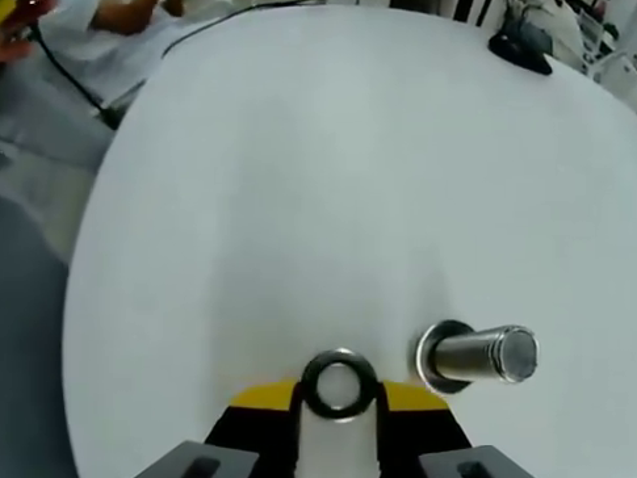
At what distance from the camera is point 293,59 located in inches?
8.65

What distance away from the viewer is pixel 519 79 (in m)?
0.23

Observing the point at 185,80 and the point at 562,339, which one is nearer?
the point at 562,339

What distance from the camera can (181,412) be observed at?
11.1 cm

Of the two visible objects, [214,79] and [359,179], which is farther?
[214,79]

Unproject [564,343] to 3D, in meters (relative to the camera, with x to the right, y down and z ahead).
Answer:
(0.156, 0.062, 0.115)

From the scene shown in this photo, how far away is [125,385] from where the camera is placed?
11.5 centimetres

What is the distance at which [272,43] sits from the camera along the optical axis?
0.24 meters

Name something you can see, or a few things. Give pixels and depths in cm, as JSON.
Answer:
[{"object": "large bolt", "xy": [480, 355], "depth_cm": 7.0}, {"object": "metal washer", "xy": [336, 385], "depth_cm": 11.7}]

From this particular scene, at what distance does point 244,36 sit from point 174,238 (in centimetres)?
25.6

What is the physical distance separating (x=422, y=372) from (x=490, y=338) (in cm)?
5.3

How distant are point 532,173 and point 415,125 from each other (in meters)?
0.10

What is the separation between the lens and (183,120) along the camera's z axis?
7.58 inches

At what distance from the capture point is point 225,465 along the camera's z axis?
0.158ft

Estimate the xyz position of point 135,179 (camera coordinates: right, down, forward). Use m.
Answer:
(-0.135, -0.047, 0.172)

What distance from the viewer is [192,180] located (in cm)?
16.6

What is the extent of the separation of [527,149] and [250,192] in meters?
0.22

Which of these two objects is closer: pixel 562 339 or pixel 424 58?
pixel 562 339
